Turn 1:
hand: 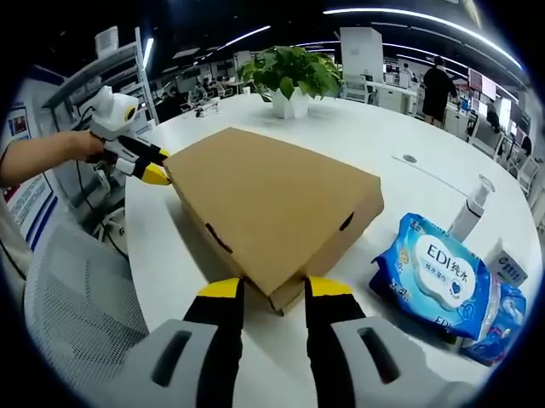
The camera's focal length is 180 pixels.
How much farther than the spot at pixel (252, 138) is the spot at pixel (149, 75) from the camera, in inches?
146.5 inches behind.
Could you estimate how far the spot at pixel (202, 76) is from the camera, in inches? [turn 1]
Looks like 195.5 inches.
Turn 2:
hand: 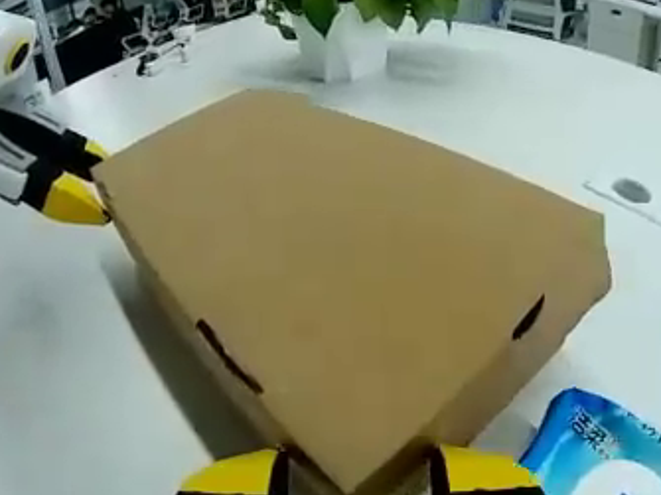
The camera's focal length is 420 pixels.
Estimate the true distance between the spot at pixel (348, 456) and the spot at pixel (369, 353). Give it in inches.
Somewhere around 1.3 inches.
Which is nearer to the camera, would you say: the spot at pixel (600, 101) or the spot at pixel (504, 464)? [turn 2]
That's the spot at pixel (504, 464).
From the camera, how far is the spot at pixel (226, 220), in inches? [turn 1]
Its depth is about 5.4 inches.
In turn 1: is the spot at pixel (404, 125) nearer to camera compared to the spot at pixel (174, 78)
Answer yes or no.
yes
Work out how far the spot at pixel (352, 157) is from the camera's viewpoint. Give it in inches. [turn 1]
Around 14.6 inches.
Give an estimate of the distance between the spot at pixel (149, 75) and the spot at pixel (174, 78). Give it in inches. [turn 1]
~41.0 inches
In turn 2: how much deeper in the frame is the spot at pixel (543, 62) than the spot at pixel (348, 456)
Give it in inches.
It's 21.4 inches farther away.
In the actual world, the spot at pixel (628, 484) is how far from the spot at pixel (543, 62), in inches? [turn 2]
About 29.0 inches.
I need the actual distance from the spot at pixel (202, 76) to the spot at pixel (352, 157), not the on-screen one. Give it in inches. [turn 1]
273.6 inches or so.
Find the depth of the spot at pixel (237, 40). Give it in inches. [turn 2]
That's 43.1 inches.
